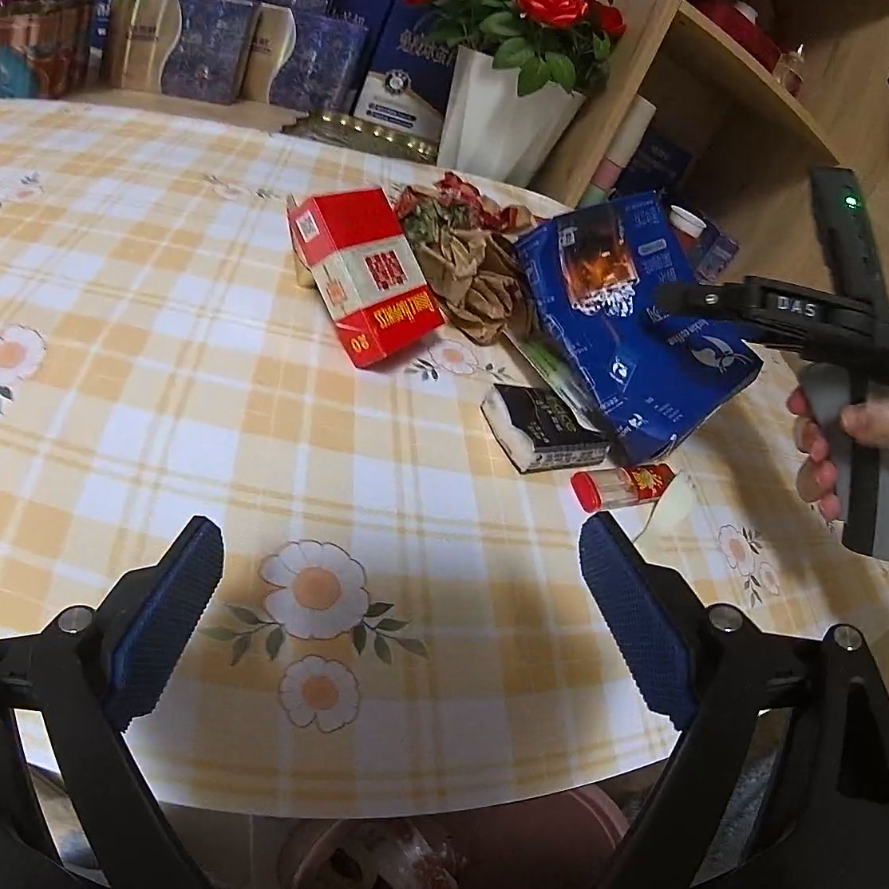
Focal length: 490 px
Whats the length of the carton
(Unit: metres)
0.089
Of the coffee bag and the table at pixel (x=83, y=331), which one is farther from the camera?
coffee bag
